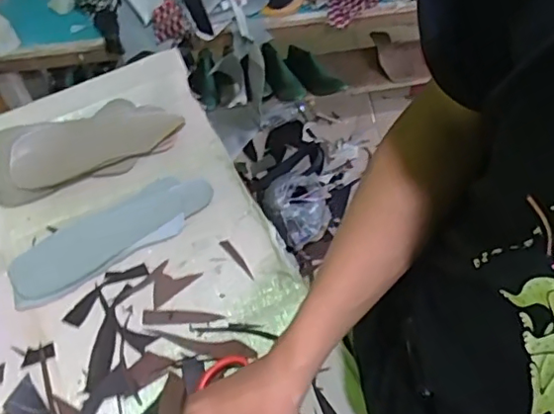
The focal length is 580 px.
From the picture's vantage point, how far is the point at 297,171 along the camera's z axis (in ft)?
5.48

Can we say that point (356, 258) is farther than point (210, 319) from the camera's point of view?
No

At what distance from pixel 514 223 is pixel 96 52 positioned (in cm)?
106.9

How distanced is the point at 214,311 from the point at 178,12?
2.194 ft

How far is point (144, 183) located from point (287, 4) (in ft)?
1.84

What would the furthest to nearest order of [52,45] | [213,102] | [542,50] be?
[213,102] > [52,45] > [542,50]

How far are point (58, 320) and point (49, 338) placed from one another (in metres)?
0.02

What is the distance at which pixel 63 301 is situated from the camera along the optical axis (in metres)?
0.76

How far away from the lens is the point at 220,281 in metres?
0.78

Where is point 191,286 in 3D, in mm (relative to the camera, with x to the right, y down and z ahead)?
(-115, 106, 775)

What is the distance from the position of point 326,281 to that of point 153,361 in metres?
0.33

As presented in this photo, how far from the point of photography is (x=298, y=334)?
47.5 cm

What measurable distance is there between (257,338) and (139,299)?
0.17 metres

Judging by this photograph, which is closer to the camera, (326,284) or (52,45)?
(326,284)

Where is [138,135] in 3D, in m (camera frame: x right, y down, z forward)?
(-0.215, -0.111, 0.892)

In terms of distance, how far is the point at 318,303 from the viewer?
1.562ft

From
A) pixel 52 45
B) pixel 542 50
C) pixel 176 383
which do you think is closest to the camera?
pixel 542 50

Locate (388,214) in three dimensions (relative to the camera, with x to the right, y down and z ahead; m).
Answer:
(0.089, 0.006, 0.467)

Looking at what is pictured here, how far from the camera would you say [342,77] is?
62.29 inches

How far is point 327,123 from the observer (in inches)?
70.48

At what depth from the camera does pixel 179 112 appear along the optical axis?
909 mm

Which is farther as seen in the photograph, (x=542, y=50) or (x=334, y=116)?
(x=334, y=116)

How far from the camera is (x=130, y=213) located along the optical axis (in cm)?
83.0
